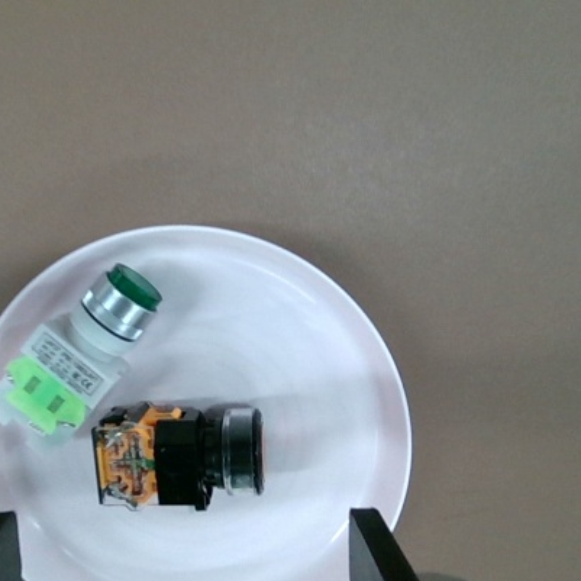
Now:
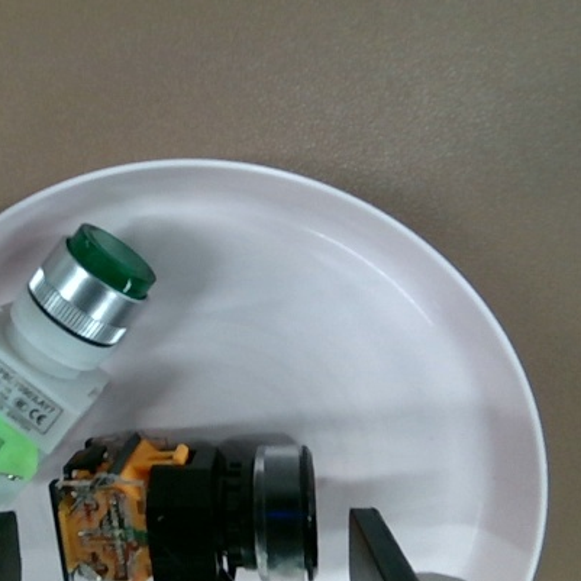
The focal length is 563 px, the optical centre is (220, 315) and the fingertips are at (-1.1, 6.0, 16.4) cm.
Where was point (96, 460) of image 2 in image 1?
[119, 418]
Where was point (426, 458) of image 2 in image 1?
[338, 419]
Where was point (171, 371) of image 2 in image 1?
[170, 359]
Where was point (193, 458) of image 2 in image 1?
[184, 415]
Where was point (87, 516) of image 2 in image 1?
[115, 450]
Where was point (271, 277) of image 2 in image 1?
[238, 299]
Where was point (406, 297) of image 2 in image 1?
[324, 314]
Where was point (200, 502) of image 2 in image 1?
[188, 441]
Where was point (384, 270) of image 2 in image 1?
[310, 296]
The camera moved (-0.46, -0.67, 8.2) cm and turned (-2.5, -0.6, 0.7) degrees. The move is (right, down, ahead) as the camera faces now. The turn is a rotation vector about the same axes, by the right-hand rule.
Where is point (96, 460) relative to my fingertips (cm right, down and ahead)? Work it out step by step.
In image 1: (119, 418)
Lens distortion: small
With the camera's turn undone = (119, 418) rotated by (2.5, 0.6, -0.7) degrees = (127, 394)
Disparity in y = 394 - 460 = -66 px
Pixels from centre = 394 - 315 = 79 px
Depth = (focal length * move down - pixels from centre * move ahead) / disparity = (563 * (-0.67) - 79 * 8.2) / (-66) = (-377.21 - 647.8) / (-66) = -1025.01 / (-66) = 15.5 cm
Right of the camera = (x - centre x) * depth / focal length = (96 - 220) * 15.5 / 563 = -3.4 cm
Down from the camera = (y - centre y) * depth / focal length = (460 - 315) * 15.5 / 563 = 4.0 cm
Offset = (right, down, depth) - fingertips = (-3.4, 4.0, 15.5) - (-1.1, 6.0, 16.4) = (-2.3, -2.0, -0.9) cm
Between the fingers? no
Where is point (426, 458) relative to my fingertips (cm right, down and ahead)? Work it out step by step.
In image 1: (338, 419)
Lens distortion: small
With the camera's turn undone = (338, 419) rotated by (2.5, 0.6, -0.7) degrees = (344, 393)
Disparity in x = 344 - 426 = -82 px
Pixels from centre = 344 - 220 = 124 px
Depth = (focal length * move right - pixels from centre * move ahead) / disparity = (563 * (-0.46) - 124 * 8.2) / (-82) = (-258.98 - 1016.8) / (-82) = -1275.78 / (-82) = 15.6 cm
Right of the camera = (x - centre x) * depth / focal length = (426 - 220) * 15.6 / 563 = 5.7 cm
Down from the camera = (y - centre y) * depth / focal length = (458 - 315) * 15.6 / 563 = 4.0 cm
Offset = (right, down, depth) - fingertips = (5.7, 4.0, 15.6) - (-1.1, 6.0, 16.4) = (6.8, -2.0, -0.8) cm
Between the fingers? no
